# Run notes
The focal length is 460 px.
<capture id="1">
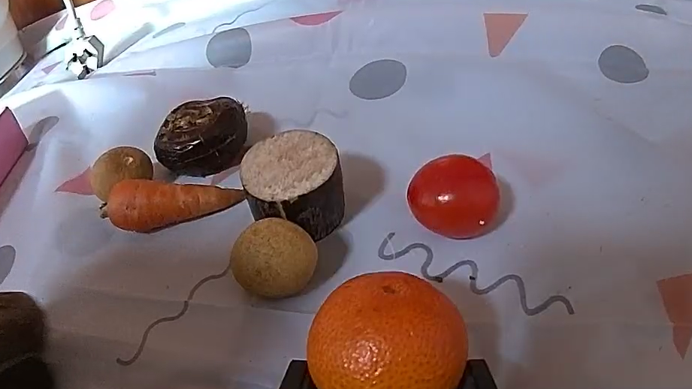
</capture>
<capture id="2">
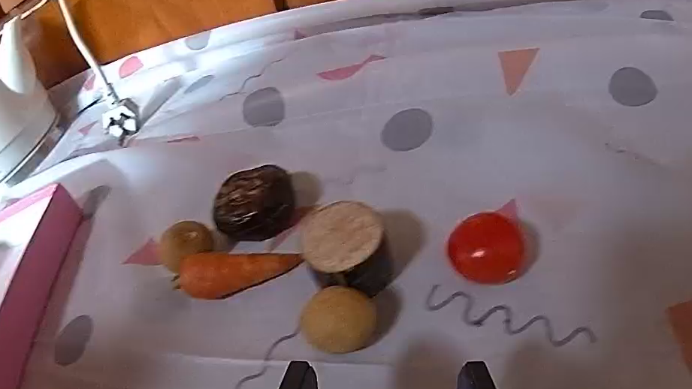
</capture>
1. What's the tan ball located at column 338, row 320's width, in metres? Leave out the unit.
0.03
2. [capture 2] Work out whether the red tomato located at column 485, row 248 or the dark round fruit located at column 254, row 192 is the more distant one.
dark round fruit
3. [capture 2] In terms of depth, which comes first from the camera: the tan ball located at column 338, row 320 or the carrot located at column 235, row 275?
tan ball
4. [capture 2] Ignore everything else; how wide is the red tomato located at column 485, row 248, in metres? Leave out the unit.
0.03
